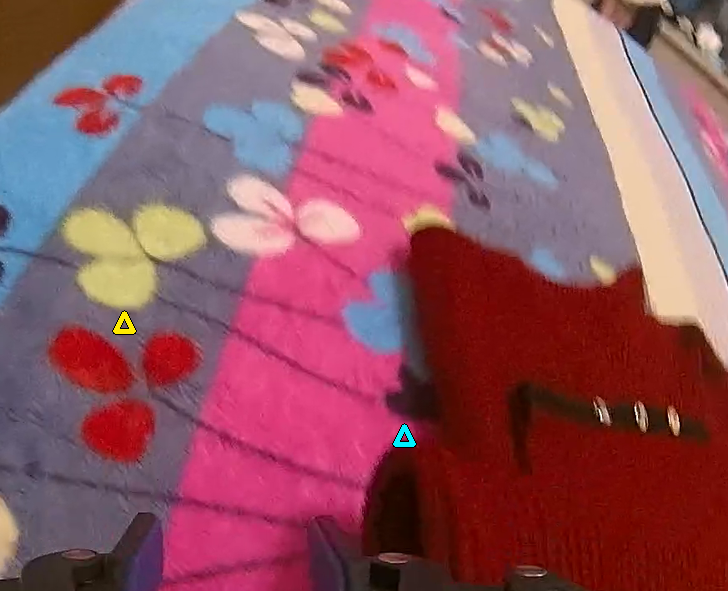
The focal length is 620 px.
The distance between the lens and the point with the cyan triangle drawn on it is 27.5 cm.
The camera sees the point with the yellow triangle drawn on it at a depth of 24.1 cm.
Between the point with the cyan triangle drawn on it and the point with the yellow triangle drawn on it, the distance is 13.2 cm.
